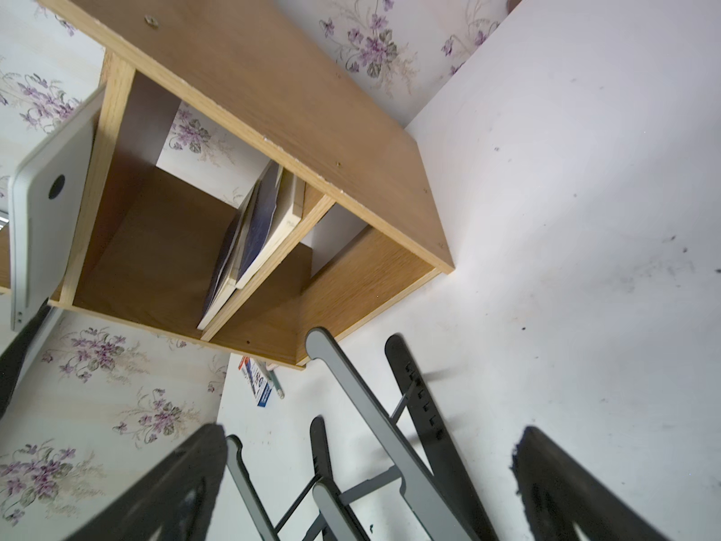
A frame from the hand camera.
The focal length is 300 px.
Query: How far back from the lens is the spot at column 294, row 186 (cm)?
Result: 29.9 cm
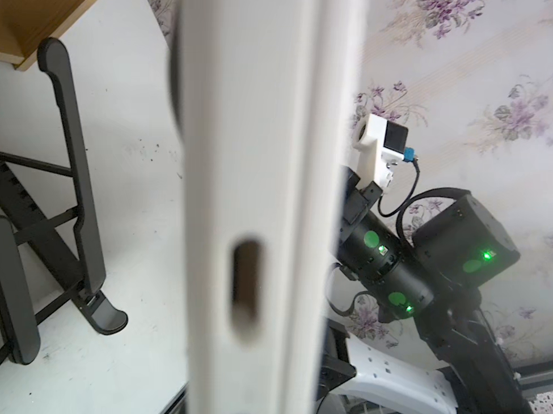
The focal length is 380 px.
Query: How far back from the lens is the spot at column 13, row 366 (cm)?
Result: 27.6 cm
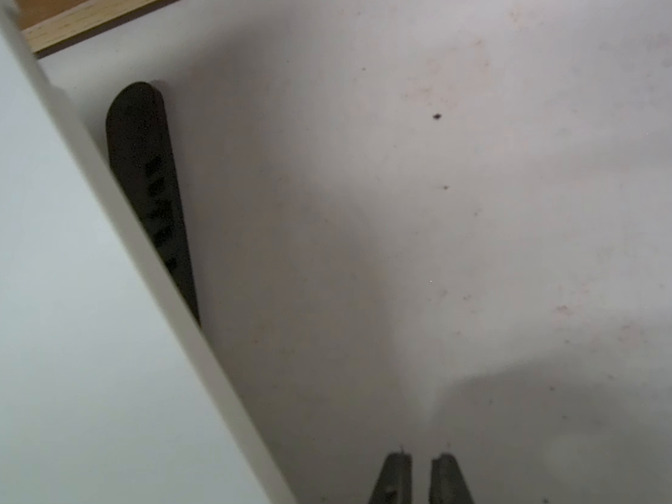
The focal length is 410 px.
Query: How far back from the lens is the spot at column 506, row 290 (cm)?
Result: 11.1 cm
